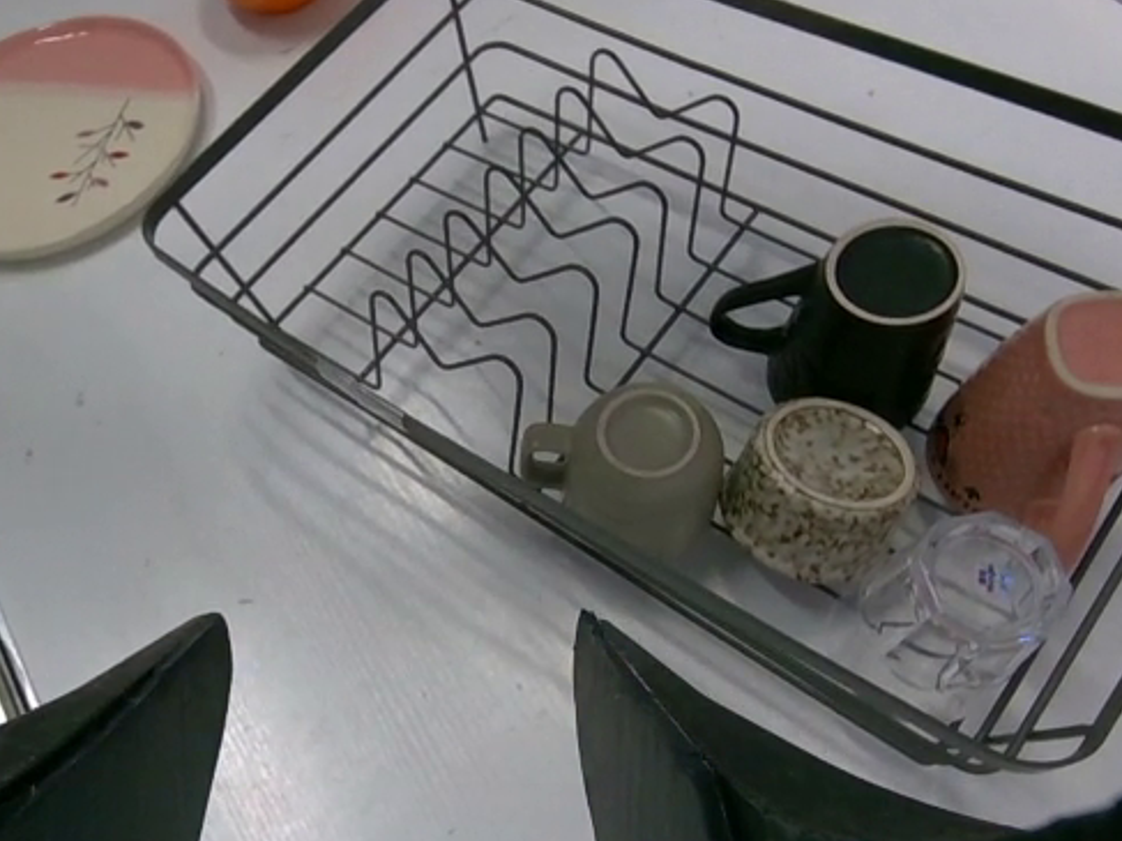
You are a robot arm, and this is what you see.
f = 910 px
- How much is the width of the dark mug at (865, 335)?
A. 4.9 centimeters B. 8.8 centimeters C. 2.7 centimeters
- B
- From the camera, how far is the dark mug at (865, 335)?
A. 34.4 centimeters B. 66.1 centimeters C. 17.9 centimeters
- A
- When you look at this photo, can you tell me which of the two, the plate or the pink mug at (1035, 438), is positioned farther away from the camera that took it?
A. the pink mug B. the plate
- B
